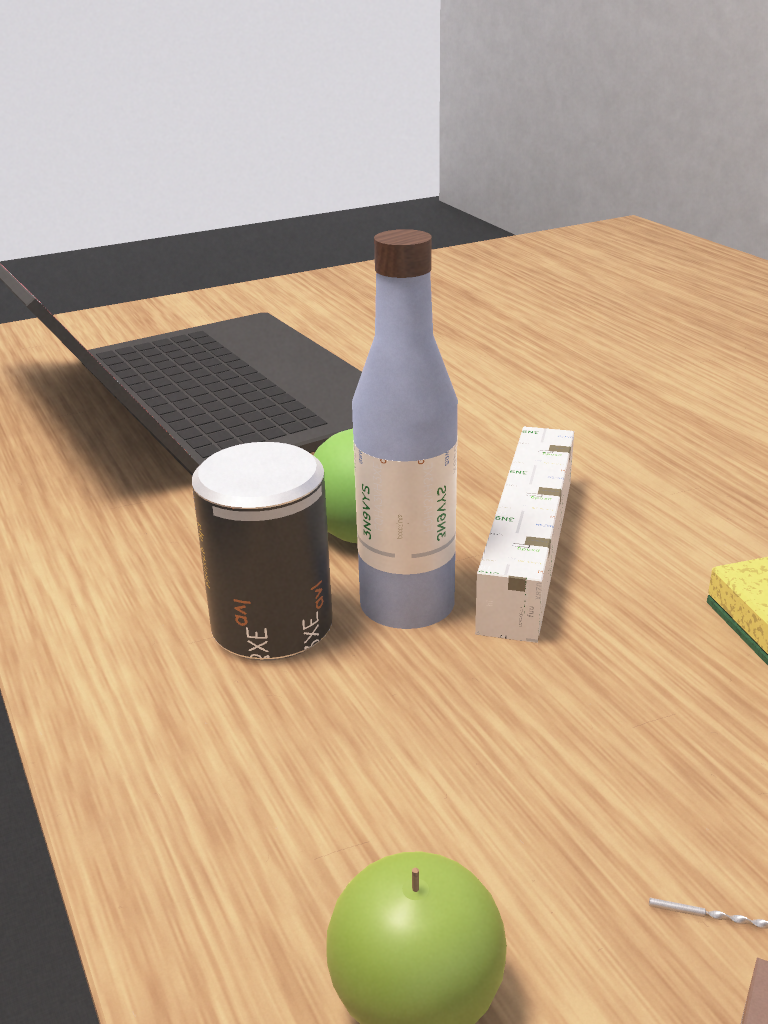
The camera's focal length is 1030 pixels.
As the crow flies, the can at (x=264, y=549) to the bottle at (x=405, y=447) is 3.7 inches.
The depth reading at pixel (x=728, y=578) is 24.4 inches.
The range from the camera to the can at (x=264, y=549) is 22.1 inches.
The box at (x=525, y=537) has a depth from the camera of 24.8 inches.
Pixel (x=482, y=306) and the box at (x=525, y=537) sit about 21.9 inches from each other.
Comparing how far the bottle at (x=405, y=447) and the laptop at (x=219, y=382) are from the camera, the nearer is the bottle.
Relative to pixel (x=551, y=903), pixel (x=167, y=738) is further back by 3.8 inches.
